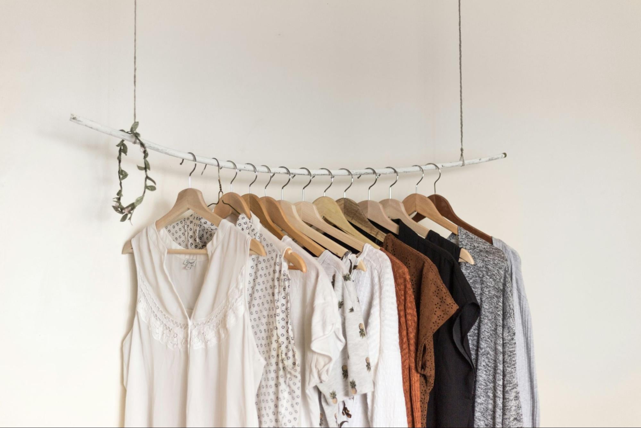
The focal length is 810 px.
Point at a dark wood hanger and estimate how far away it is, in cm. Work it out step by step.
Pixel: (452, 217)
Edges: (427, 196), (491, 239)
Span in pixels = √((491 − 427)² + (239 − 196)²) = 77 px
Actual span ≈ 25.5 cm
Depth = focal length × actual span / span in pixels = 810 × 25.5 / 77 = 268.2 cm
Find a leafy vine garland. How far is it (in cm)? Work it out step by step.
Pixel: (124, 174)
Edges: (128, 219), (136, 122)
Span in pixels = √((136 − 128)² + (219 − 122)²) = 97 px
Actual span ≈ 27.1 cm
Depth = focal length × actual span / span in pixels = 810 × 27.1 / 97 = 226.3 cm
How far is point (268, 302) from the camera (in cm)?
229.5
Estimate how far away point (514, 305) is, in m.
2.537
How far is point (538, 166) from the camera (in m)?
2.994
